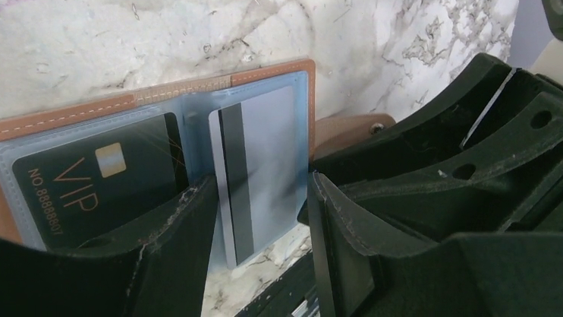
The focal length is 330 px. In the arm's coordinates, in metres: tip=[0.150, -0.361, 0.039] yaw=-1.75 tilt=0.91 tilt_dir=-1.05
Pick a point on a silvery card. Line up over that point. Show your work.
Silvery card: pixel (259, 134)
Going straight down, the gripper lands at: (244, 171)
Offset right in the image: about 0.009 m
Offset up in the image: about 0.016 m
Image right, in the arm's axes = (cos(yaw), sin(yaw)) = (cos(-1.75), sin(-1.75)) = (-0.178, -0.984)
Image up, in the arm's axes = (-sin(yaw), cos(yaw)) = (0.984, -0.178)
Move = offset right * image right + offset up * image up = 0.009 * (-0.178, -0.984) + 0.016 * (0.984, -0.178) = (0.014, -0.012) m
New position = tip + move = (0.150, -0.361) + (0.014, -0.012) = (0.164, -0.373) m
Distance to move = sqrt(0.014^2 + (-0.012)^2) = 0.018 m
Lined up before the move (within 0.02 m)? 0.018 < 0.02, so yes
